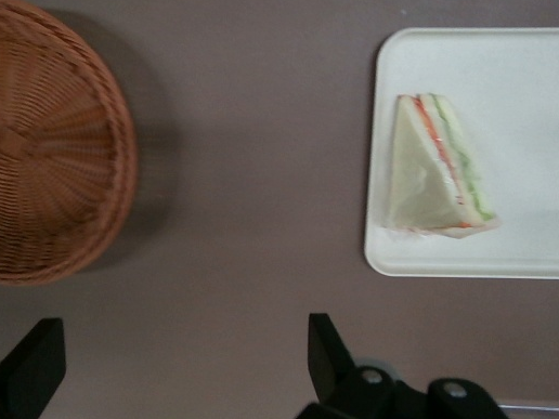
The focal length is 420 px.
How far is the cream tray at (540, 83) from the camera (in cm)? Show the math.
Actual size ~ 27.3 cm
Opposite edges: (478, 28), (478, 277)
Size in pixels = 277 - 28 = 249 px
Depth = focal length * actual size / size in pixels = 420 * 27.3 / 249 = 46.0 cm
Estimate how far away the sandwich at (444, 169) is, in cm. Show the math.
Actual size ~ 13.7 cm
Opposite edges: (439, 233), (450, 105)
Size in pixels = sqrt((450 - 439)**2 + (233 - 105)**2) = 128 px
Depth = focal length * actual size / size in pixels = 420 * 13.7 / 128 = 45.0 cm
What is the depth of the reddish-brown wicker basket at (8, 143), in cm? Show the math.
Actual size ~ 28.6 cm
Opposite edges: (18, 1), (18, 283)
Size in pixels = 283 - 1 = 282 px
Depth = focal length * actual size / size in pixels = 420 * 28.6 / 282 = 42.6 cm
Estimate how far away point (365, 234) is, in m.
0.47
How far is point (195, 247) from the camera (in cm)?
49.0
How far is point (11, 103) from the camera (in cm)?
44.6
